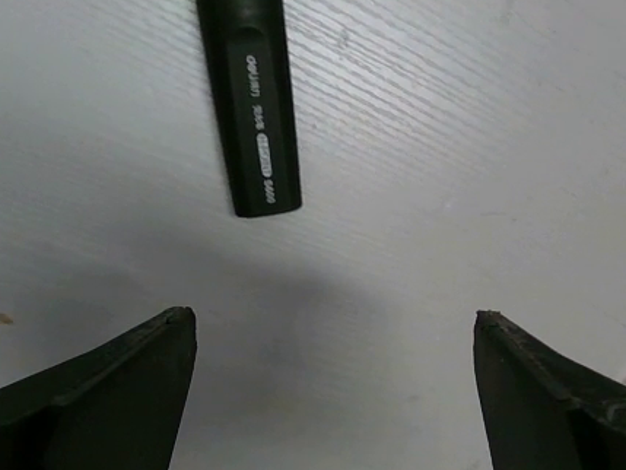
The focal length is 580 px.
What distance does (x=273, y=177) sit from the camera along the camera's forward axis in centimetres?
19.8

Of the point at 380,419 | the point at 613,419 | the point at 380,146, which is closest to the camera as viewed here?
the point at 613,419

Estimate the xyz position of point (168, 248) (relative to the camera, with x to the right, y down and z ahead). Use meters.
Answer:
(-0.051, 0.005, 0.208)

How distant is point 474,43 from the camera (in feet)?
0.695

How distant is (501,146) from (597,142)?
0.044 m

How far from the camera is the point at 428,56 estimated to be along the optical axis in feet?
0.689

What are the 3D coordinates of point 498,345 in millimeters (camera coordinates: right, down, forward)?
(40, 24, 120)

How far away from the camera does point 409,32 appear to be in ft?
0.680

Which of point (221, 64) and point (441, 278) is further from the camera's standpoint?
point (441, 278)

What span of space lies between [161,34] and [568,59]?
152 mm

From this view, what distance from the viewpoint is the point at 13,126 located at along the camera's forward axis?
191mm

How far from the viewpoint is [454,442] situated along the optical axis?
0.804 feet

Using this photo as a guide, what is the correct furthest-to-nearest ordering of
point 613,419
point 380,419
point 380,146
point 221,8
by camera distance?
point 380,419 > point 380,146 > point 221,8 > point 613,419

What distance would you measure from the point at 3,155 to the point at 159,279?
0.064 metres

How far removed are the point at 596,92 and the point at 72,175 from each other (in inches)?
7.85

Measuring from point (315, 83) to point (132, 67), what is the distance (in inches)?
2.42

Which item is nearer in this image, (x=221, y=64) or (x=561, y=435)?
(x=561, y=435)

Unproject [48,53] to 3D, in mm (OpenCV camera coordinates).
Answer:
(-84, -58, 189)

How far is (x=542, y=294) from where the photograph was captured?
238mm

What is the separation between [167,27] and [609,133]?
0.575 feet

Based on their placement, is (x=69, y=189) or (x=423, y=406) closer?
(x=69, y=189)

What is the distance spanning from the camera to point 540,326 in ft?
0.791

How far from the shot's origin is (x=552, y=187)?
0.752 feet
